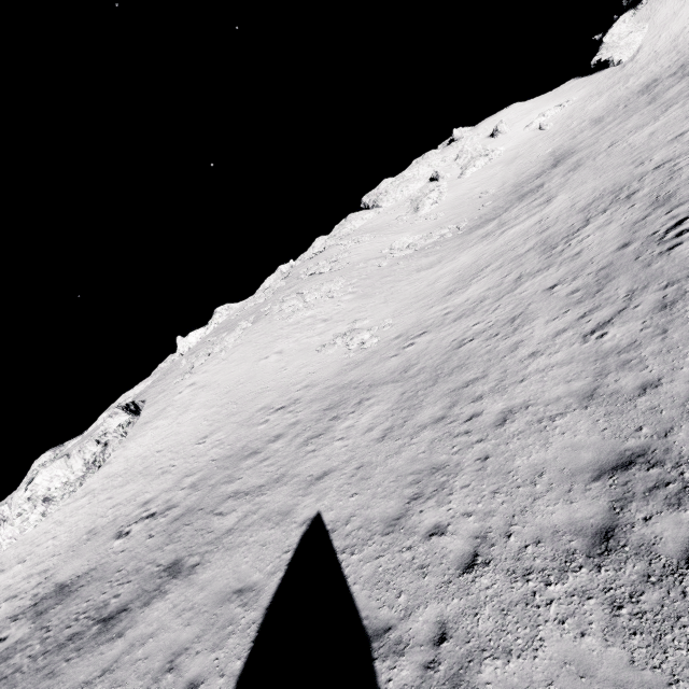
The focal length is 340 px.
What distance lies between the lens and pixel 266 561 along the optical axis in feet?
30.6

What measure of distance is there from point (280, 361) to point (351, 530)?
17.9 meters

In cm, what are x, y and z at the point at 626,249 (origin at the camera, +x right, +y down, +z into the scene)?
(1159, -392, 1418)

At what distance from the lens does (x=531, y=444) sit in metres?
8.22

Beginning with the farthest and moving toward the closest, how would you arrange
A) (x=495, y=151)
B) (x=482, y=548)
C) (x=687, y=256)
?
(x=495, y=151)
(x=687, y=256)
(x=482, y=548)

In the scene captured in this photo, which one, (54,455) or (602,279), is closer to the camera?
(602,279)

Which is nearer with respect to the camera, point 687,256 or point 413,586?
point 413,586

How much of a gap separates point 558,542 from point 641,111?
5198 centimetres

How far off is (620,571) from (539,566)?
110cm

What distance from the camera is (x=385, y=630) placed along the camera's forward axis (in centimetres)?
607

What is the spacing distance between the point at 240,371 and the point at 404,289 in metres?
14.6

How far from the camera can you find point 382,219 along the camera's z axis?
2466 inches

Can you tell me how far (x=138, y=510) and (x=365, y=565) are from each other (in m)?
14.2

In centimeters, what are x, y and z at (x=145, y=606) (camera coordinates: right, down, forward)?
(-578, 763, 1003)

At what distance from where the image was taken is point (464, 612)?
568 cm

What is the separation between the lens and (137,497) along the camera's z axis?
17984 millimetres

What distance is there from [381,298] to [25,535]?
2854cm

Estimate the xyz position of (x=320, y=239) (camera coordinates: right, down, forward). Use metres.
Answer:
(-4.68, -20.26, 66.50)

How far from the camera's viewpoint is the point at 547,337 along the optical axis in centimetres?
1203

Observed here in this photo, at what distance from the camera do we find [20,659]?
35.0 ft

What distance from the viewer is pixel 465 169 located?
214 ft

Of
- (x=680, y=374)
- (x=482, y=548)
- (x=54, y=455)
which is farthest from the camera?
(x=54, y=455)

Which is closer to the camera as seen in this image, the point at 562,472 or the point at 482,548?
the point at 482,548
